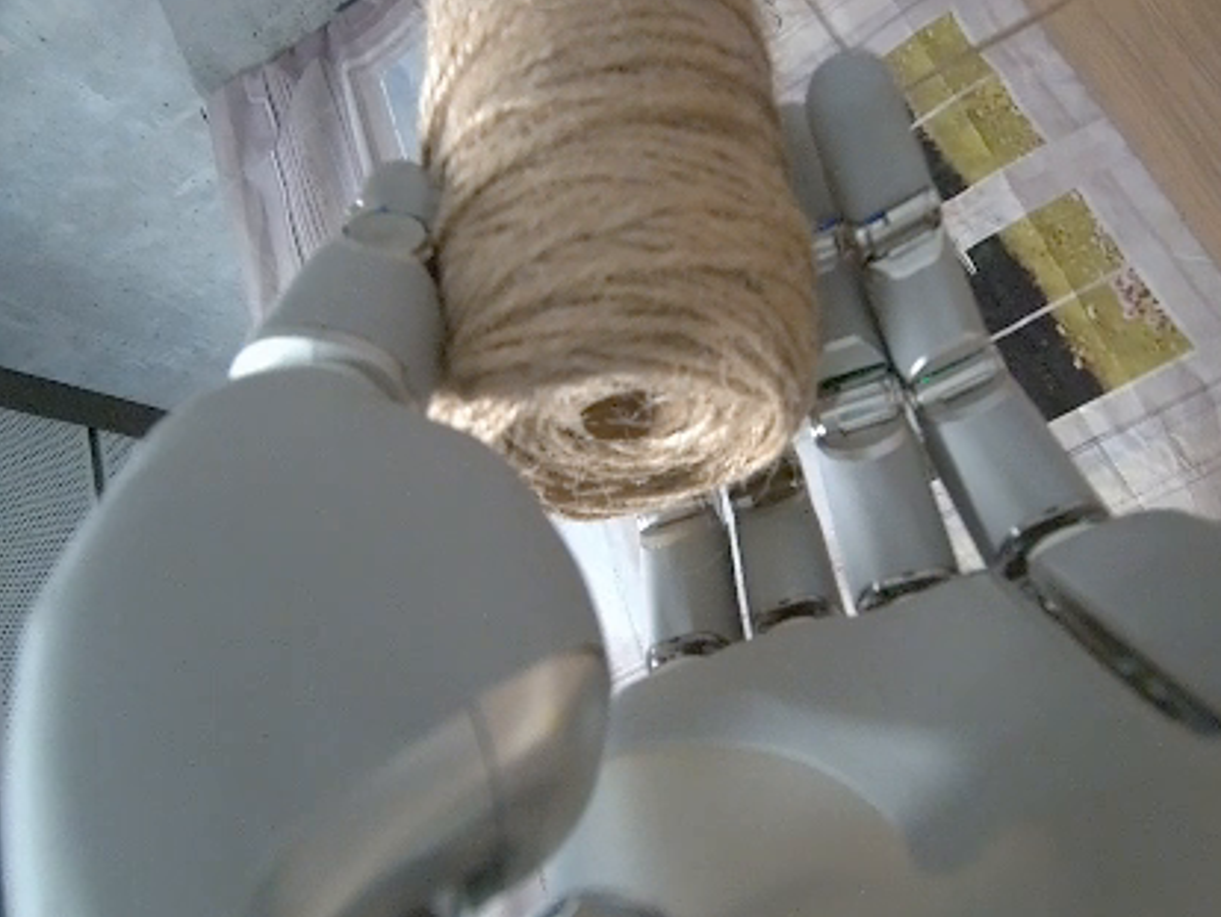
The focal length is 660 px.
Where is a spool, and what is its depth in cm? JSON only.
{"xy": [597, 199], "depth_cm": 8.6}
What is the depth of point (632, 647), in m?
0.551
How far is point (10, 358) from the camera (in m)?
1.177
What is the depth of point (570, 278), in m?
0.084
